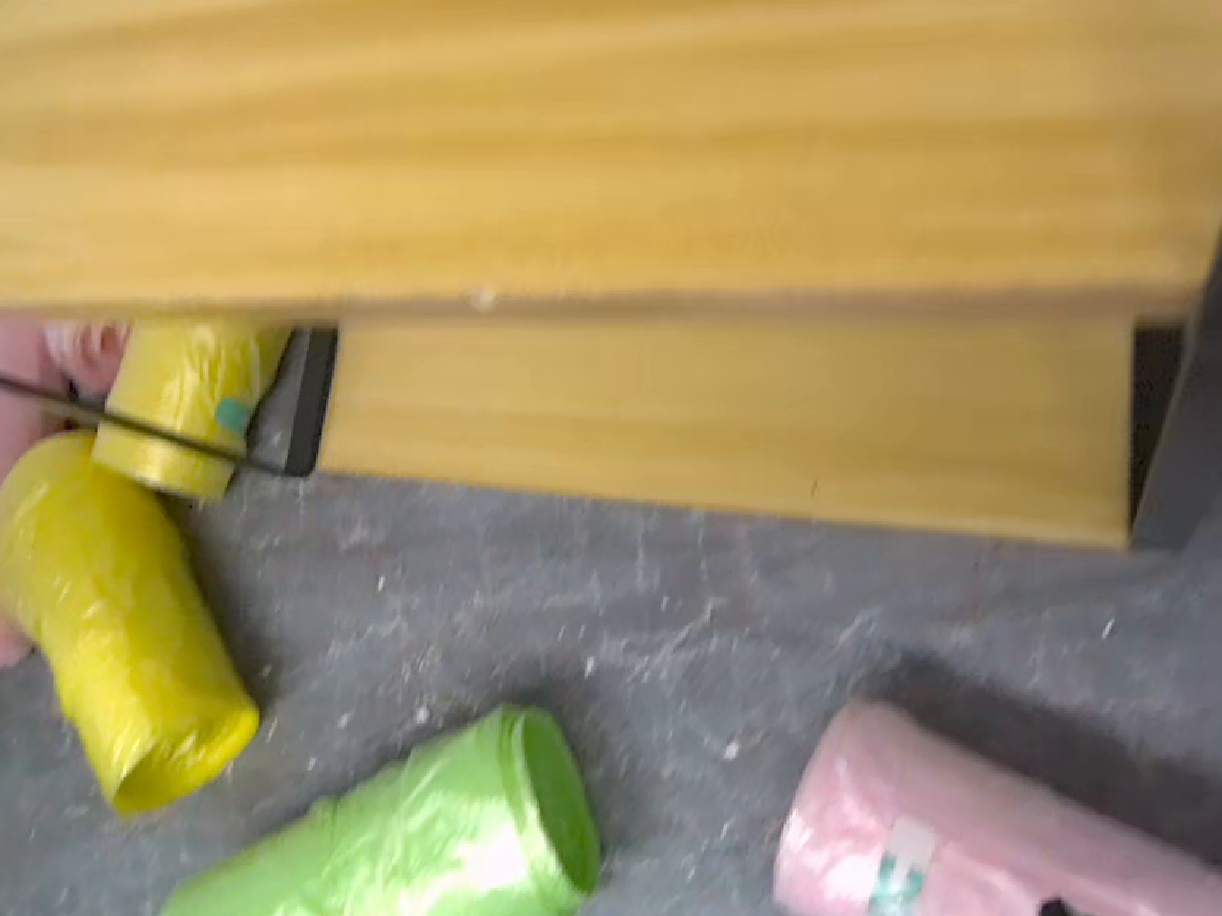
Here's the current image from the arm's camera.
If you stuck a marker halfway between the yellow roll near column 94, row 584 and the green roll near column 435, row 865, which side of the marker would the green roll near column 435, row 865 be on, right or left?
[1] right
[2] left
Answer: [1]
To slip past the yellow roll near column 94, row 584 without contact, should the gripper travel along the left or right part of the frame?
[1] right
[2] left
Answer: [1]
